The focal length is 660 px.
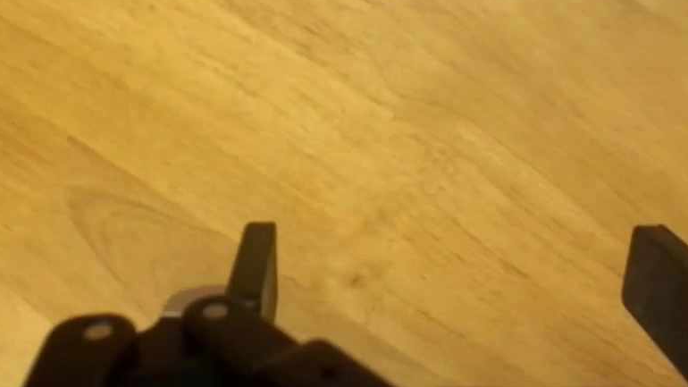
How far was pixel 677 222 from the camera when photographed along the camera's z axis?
234 mm

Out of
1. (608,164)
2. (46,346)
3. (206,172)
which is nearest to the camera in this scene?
(46,346)

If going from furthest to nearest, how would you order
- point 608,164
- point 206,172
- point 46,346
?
point 206,172
point 608,164
point 46,346

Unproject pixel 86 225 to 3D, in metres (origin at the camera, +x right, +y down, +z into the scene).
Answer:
(-0.107, 0.013, 0.270)

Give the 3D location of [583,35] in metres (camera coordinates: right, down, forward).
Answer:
(0.083, -0.055, 0.229)

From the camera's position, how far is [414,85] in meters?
0.241

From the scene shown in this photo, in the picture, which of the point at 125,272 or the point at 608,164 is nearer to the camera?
the point at 608,164

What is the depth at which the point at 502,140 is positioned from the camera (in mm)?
239

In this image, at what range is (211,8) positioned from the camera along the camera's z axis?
0.248 metres

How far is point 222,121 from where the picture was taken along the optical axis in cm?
25.4

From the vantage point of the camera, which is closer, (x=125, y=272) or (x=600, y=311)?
(x=600, y=311)

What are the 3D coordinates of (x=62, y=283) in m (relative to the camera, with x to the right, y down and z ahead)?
(-0.119, 0.038, 0.275)

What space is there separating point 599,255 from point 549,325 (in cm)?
3.2

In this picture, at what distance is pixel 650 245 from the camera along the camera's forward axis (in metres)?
0.151

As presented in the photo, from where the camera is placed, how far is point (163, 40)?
25.3 centimetres

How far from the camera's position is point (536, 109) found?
0.236 meters

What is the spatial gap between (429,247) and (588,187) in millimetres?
61

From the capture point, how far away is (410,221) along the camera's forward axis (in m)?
0.249

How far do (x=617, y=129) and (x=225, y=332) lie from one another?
17.5 centimetres

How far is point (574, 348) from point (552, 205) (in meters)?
0.054

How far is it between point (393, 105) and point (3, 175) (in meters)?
0.166

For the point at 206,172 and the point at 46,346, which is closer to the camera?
the point at 46,346

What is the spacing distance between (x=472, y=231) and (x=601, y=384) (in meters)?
0.074
